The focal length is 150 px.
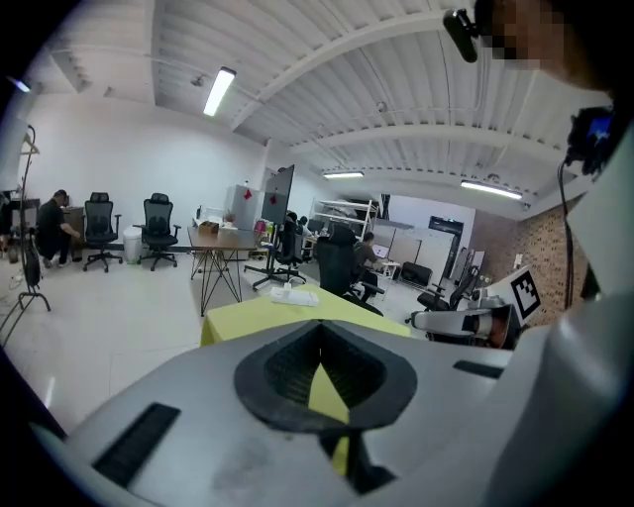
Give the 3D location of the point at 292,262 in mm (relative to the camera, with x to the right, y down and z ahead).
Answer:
(-421, 273, 2478)

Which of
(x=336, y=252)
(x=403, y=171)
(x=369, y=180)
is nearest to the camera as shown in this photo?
(x=336, y=252)

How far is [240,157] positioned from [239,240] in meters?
2.373

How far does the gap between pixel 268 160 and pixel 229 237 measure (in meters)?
2.513

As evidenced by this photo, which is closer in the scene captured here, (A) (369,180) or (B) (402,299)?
(B) (402,299)

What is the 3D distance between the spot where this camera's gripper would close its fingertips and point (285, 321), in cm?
47.0

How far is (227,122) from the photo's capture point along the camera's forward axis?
2291 mm

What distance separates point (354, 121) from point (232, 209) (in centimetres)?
264.0

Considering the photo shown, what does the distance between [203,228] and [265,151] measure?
8.586 ft

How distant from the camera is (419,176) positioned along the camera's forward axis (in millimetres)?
2936

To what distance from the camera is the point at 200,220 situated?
2155mm

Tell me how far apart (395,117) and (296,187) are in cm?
304.0

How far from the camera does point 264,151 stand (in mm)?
3158

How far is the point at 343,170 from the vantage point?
14.076 feet

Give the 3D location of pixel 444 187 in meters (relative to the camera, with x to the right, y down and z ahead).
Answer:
(3.010, -1.407, 2.797)

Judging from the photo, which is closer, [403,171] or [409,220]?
[403,171]

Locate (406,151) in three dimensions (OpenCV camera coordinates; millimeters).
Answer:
(1720, -1856, 2355)

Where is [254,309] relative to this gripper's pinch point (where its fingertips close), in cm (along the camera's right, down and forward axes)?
(-25.2, 18.8, 41.3)

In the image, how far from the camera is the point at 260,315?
500 millimetres

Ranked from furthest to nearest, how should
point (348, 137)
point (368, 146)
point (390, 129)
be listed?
1. point (368, 146)
2. point (348, 137)
3. point (390, 129)

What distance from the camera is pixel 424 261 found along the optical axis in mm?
3943

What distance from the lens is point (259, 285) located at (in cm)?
216.7

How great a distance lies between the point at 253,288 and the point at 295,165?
3.431m

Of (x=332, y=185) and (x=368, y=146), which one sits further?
(x=332, y=185)

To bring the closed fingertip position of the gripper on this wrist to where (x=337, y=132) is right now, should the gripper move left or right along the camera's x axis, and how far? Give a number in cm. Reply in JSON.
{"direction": "right", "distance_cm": 36.5}

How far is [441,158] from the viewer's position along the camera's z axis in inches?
83.35

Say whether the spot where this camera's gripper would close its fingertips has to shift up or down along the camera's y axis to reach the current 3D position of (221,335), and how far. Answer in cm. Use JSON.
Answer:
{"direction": "down", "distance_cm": 20.7}
